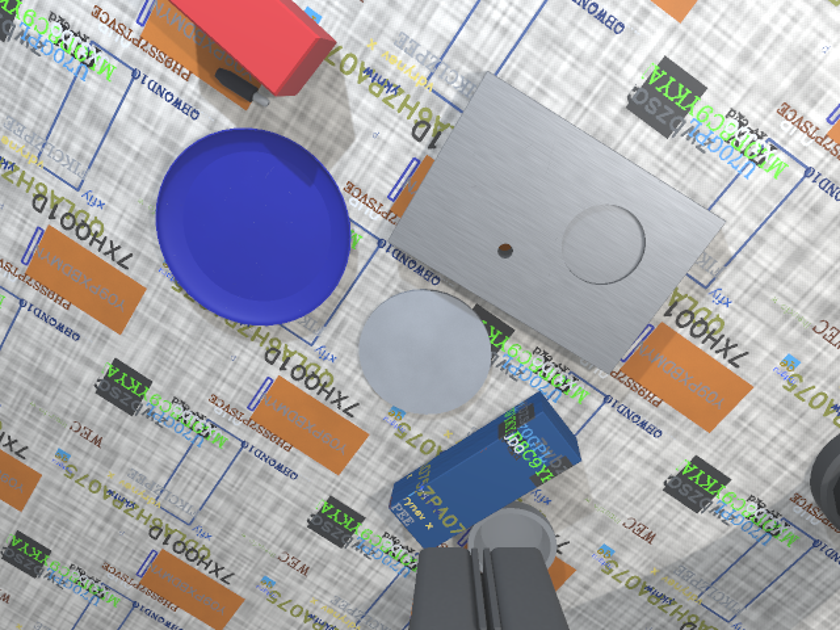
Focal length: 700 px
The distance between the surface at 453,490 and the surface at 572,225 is 21 centimeters.
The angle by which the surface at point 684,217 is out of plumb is 90 deg.
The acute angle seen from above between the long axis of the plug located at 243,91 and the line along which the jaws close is 32 deg.
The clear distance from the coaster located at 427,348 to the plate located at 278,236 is 3 centimeters.
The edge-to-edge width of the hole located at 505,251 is 1 centimeter.
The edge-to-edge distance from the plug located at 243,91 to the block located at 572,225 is 11 centimeters.
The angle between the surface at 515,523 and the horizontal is 0 deg.
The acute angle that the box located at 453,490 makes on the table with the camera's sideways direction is 38 deg.
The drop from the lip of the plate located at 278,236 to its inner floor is 1 centimeter.
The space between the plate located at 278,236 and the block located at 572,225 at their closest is 3 centimeters.
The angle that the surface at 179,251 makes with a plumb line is 68 deg.
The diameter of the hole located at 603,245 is 5 centimeters.
